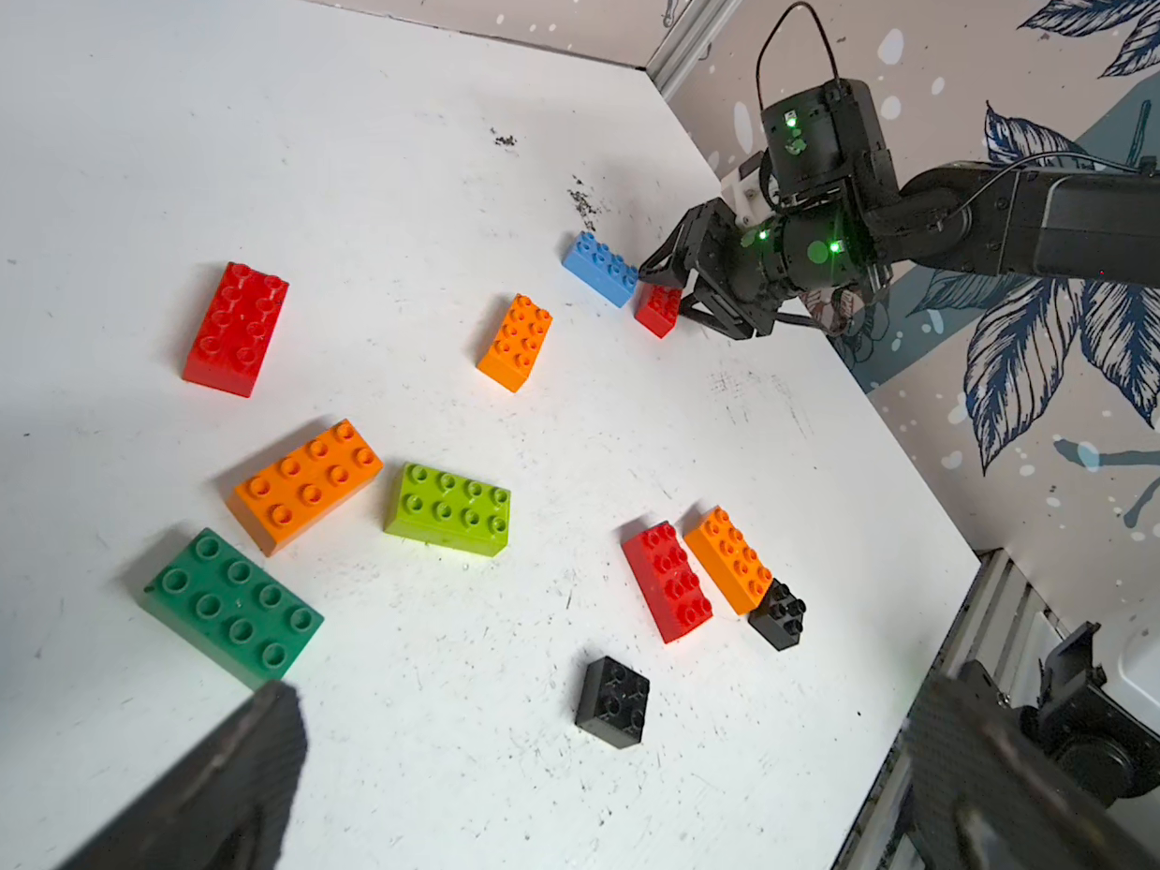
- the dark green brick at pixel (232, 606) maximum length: 6.3 cm
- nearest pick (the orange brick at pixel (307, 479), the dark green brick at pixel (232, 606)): the dark green brick
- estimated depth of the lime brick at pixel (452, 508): 34.3 cm
